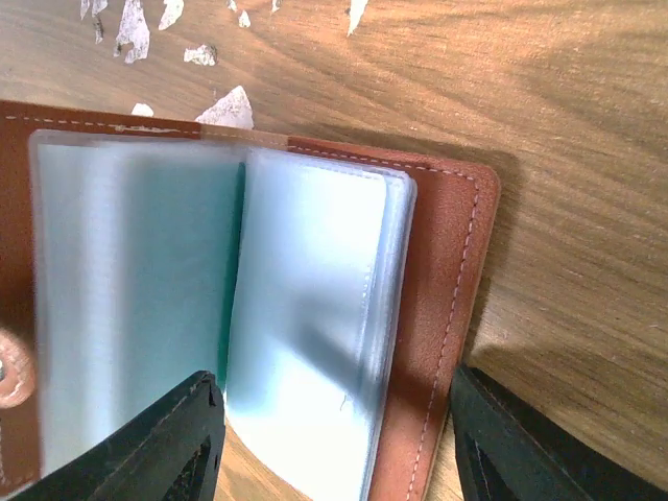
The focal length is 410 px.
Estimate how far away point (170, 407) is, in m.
0.073
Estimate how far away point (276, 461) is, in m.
0.118
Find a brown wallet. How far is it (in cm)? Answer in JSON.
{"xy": [457, 192], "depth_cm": 8.7}
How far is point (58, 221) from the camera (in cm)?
9.0
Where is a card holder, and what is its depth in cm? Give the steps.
Position in the image: (140, 249)
Edges: (39, 299), (394, 334)
Size in the image = √((394 − 39)² + (334 − 299)²) = 357 px
Actual size ≈ 8.4 cm
Depth = focal length × actual size ÷ size in the image = 410 × 8.4 ÷ 357 = 9.6 cm
